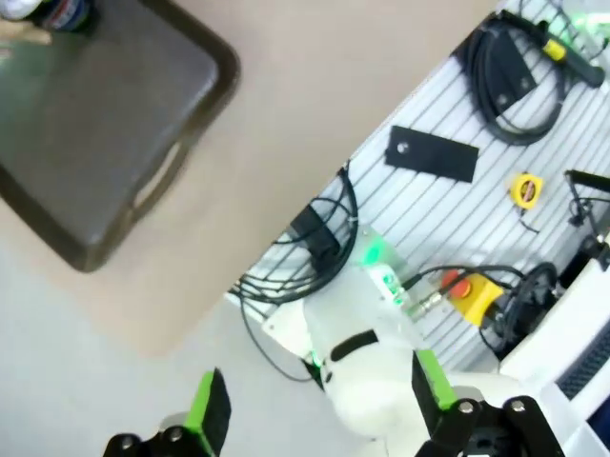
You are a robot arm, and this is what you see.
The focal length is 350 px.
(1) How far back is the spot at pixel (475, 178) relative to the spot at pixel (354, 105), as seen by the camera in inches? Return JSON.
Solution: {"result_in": 7.9}
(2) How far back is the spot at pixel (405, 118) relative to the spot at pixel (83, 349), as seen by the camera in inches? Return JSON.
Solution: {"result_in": 4.1}
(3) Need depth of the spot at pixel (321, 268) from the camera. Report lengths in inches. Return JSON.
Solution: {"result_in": 20.3}
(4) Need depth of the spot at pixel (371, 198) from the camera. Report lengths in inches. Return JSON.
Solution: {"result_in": 20.3}
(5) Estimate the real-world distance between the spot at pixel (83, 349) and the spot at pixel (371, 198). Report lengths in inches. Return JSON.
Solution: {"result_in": 18.5}
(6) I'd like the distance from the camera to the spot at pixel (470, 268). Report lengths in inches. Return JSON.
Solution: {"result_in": 22.9}
